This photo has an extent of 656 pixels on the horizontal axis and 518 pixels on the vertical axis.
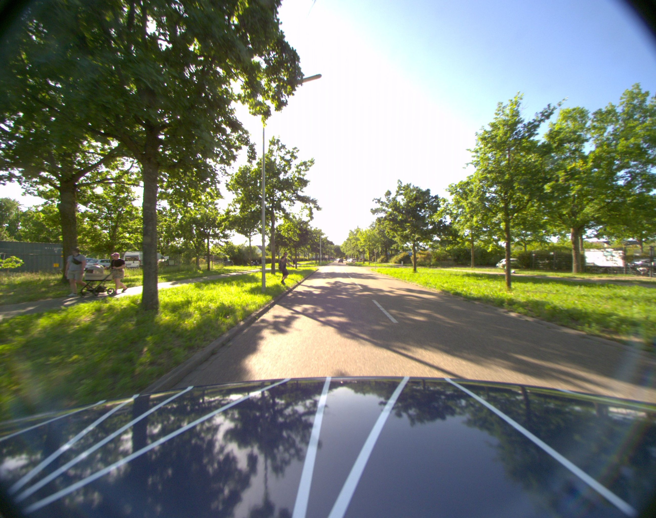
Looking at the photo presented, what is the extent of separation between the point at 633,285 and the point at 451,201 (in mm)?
10991

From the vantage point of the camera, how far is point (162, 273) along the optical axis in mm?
20997

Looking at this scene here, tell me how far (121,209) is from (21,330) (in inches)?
636

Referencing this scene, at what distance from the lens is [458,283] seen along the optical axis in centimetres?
1530

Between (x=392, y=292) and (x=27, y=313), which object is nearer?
(x=27, y=313)

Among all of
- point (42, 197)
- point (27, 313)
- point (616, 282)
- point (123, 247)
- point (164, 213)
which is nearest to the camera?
point (27, 313)

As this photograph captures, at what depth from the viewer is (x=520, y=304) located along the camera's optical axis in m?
8.26

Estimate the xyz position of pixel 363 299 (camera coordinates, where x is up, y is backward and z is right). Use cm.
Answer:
(-160, -967, 144)

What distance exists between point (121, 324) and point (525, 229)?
534 inches

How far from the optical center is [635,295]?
9.40 m

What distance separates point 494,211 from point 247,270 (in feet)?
76.8

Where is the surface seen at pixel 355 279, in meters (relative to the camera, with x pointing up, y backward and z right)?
(-1.47, -19.28, 2.19)

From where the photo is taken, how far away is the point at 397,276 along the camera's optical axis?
70.4ft

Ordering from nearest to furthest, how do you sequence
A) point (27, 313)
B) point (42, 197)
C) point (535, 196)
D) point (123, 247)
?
point (27, 313), point (535, 196), point (42, 197), point (123, 247)

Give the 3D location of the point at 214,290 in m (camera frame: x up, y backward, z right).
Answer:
(-1.38, -10.84, -5.41)

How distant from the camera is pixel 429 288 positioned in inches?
513

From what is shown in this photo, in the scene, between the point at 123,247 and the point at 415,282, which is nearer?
the point at 415,282

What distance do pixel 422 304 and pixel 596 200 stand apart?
14999 mm

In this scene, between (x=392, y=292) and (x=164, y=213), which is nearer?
(x=392, y=292)

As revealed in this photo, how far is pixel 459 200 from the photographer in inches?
426

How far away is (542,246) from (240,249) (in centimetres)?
6281

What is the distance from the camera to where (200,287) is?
36.6 feet

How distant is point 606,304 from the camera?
7.85m
